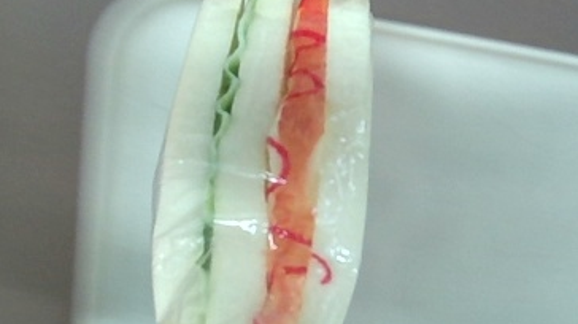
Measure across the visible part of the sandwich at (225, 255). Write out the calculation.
Real size ≈ 4.9 cm
Opposite edges: (152, 250), (360, 265)
Size in the image = sqrt((360 - 152)^2 + (265 - 250)^2) = 209 px
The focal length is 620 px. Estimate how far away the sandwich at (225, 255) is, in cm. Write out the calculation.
Depth = focal length * real size / size in the image = 620 * 4.9 / 209 = 14.5 cm
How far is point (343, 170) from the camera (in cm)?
15.0
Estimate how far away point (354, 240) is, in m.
0.146
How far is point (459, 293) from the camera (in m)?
0.280
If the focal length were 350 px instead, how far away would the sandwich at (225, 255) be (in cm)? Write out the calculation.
Depth = focal length * real size / size in the image = 350 * 4.9 / 209 = 8.2 cm
